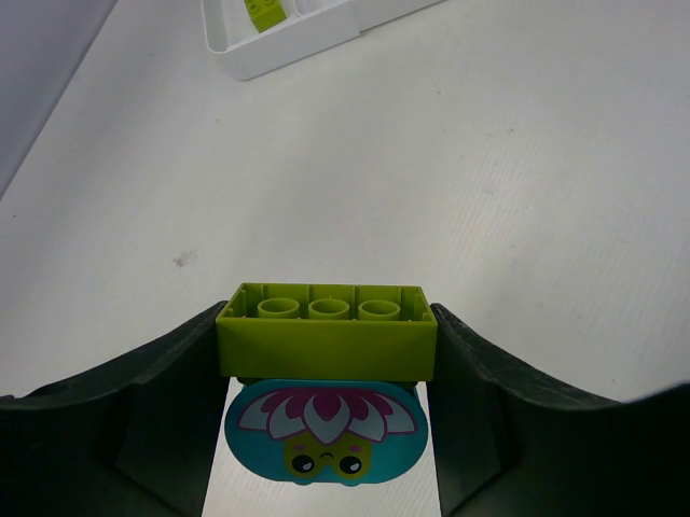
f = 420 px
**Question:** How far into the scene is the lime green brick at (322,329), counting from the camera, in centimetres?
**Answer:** It's roughly 11.8 cm from the lens.

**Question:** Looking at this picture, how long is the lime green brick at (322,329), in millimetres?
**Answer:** Approximately 62 mm.

